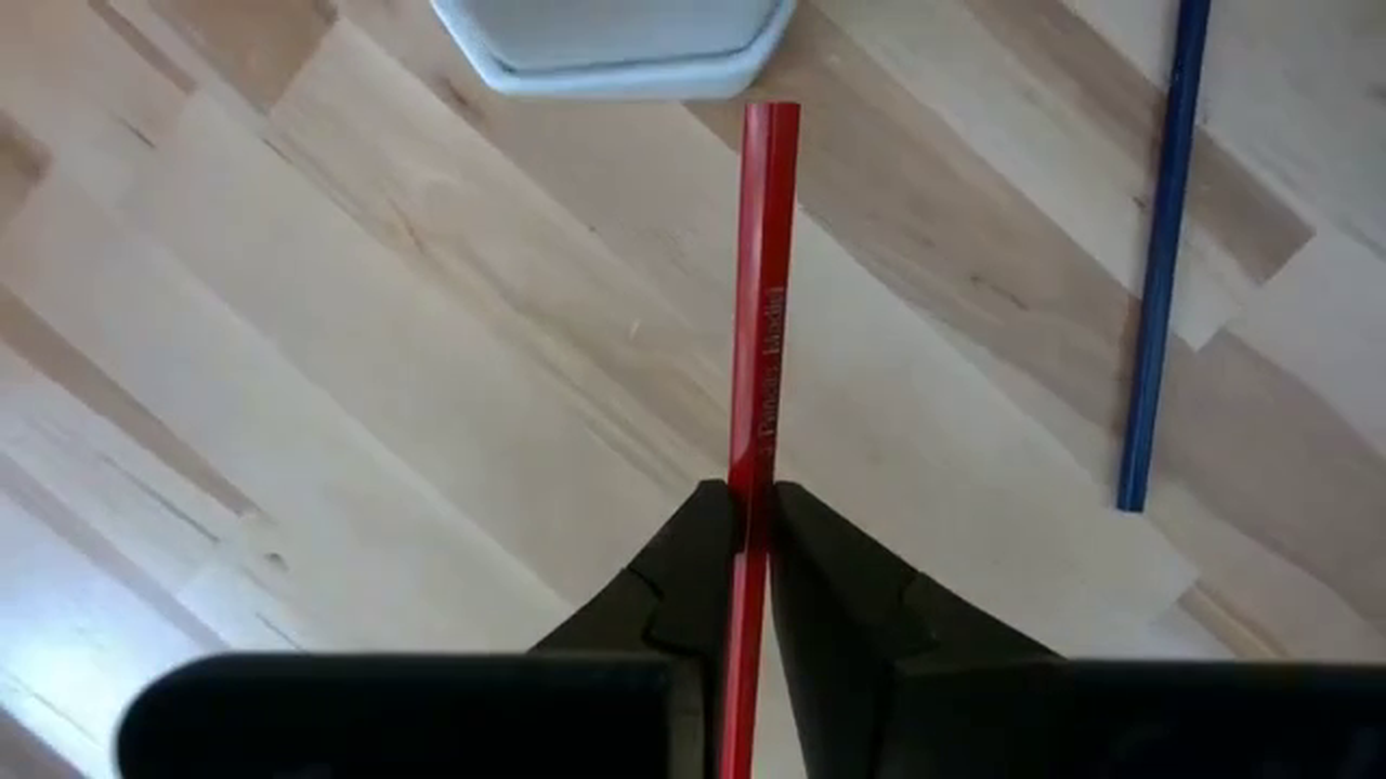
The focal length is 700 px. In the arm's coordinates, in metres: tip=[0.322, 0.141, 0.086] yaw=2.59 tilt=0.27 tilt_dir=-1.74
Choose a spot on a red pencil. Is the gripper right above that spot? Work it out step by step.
Red pencil: at (756, 368)
Going straight down, the gripper lands at: (768, 427)
Gap right in the image ≈ -0.001 m
Gap up in the image ≈ 0.024 m
Image right, in the arm's axes = (cos(yaw), sin(yaw)) = (cos(2.59), sin(2.59)) = (-0.852, 0.524)
Image up, in the arm's axes = (-sin(yaw), cos(yaw)) = (-0.524, -0.852)
Move = gap right * image right + gap up * image up = -0.001 * (-0.852, 0.524) + 0.024 * (-0.524, -0.852) = (-0.012, -0.021) m
New position = tip + move = (0.322, 0.141) + (-0.012, -0.021) = (0.310, 0.120) m
Distance to move = sqrt((-0.012)^2 + (-0.021)^2) = 0.024 m
Lined up (within 0.02 m)? 0.024 >= 0.02, so no
